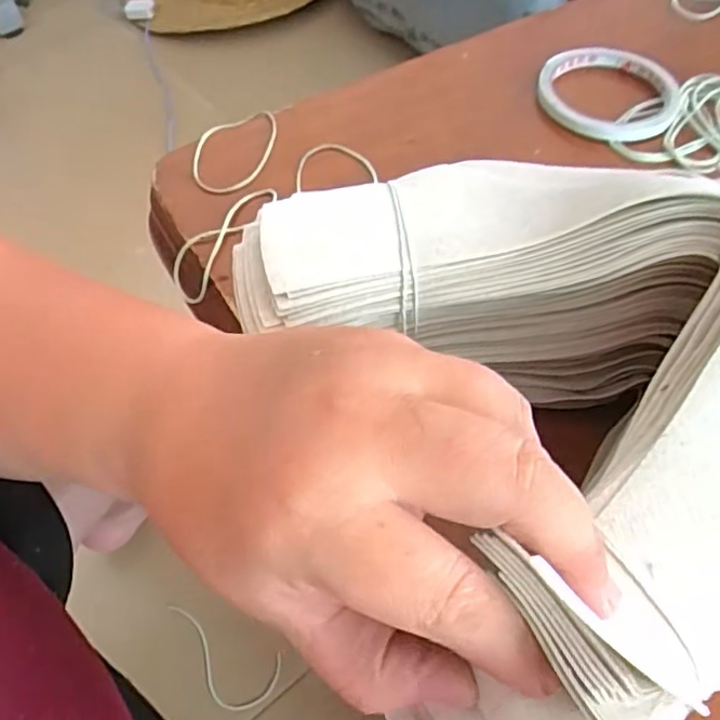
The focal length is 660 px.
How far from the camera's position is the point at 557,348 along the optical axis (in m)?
0.29

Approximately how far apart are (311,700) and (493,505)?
0.57 metres

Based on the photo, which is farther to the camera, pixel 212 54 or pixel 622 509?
pixel 212 54

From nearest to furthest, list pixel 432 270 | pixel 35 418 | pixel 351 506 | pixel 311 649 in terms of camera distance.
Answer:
1. pixel 351 506
2. pixel 311 649
3. pixel 35 418
4. pixel 432 270

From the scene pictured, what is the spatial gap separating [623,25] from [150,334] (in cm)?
46.5

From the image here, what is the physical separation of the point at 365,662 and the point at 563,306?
159 mm

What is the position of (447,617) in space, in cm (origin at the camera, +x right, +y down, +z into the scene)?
(1.9, 5.7, 14.5)

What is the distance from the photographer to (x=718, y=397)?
19.7 cm

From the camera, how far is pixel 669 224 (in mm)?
224

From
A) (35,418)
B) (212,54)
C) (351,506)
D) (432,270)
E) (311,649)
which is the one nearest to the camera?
(351,506)

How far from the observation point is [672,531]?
0.19 m

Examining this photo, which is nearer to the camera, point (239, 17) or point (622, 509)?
point (622, 509)

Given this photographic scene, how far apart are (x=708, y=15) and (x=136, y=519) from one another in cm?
68.1

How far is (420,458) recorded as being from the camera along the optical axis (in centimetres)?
14.8

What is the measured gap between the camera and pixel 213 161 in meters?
0.42

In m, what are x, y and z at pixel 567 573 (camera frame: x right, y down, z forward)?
(0.049, 0.050, 0.155)

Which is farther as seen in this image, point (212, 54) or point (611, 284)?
point (212, 54)

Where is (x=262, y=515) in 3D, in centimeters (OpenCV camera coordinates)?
(-2.2, 3.5, 14.8)

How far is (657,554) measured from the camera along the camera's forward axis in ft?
0.60

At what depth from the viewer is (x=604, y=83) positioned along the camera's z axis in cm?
46.1

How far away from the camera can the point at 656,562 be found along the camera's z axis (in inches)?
7.19

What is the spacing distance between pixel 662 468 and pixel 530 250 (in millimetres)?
89

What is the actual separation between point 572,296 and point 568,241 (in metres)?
0.03
